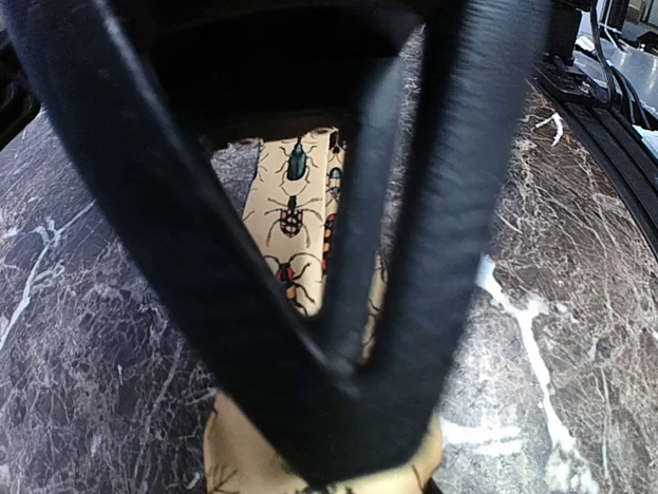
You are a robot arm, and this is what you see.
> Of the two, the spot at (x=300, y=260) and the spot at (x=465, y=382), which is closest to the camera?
The spot at (x=465, y=382).
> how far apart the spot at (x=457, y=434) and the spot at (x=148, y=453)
0.101 m.
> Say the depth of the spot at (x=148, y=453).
0.097 m.
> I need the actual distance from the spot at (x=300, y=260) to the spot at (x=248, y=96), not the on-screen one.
0.067 m.
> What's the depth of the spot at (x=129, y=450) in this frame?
0.097 m.
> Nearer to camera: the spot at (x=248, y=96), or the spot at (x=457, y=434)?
The spot at (x=248, y=96).
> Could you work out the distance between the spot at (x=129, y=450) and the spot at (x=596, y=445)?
0.162 m.
